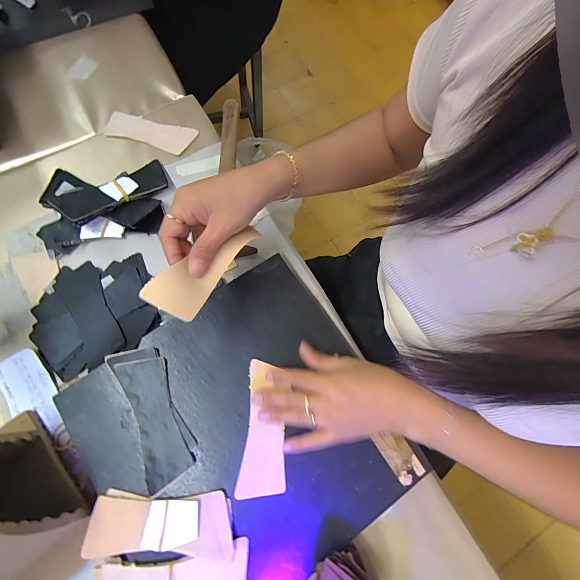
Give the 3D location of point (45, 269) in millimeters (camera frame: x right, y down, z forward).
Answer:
(-313, -26, 397)

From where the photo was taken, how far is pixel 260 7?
77.3 cm

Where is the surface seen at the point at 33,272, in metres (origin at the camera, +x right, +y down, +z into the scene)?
(-0.326, -0.022, 0.396)

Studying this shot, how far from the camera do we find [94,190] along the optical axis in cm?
41.6

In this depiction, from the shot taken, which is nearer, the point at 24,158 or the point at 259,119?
the point at 24,158

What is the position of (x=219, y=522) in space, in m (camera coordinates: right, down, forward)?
(-0.071, 0.235, 0.314)

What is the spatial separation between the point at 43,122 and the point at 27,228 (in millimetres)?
180

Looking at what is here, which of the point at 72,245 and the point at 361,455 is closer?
the point at 361,455

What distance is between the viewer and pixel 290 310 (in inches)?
15.23

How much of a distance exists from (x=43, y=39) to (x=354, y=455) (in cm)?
77.8

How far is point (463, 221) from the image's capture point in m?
0.215

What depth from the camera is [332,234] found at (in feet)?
4.062

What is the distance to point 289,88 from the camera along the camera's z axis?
144.8 centimetres

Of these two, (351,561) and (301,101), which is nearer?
(351,561)

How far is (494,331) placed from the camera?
0.215m

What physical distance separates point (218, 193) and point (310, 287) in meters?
0.186

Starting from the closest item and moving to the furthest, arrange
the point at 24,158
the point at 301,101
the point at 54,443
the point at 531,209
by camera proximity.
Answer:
1. the point at 531,209
2. the point at 54,443
3. the point at 24,158
4. the point at 301,101

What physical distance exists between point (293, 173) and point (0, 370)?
397 mm

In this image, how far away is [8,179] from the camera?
441 millimetres

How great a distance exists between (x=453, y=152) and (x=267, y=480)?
1.137 ft

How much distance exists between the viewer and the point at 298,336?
1.242ft

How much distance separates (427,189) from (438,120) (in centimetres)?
6.6

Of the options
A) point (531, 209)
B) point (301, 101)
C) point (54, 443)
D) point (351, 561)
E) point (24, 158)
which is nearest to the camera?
point (531, 209)
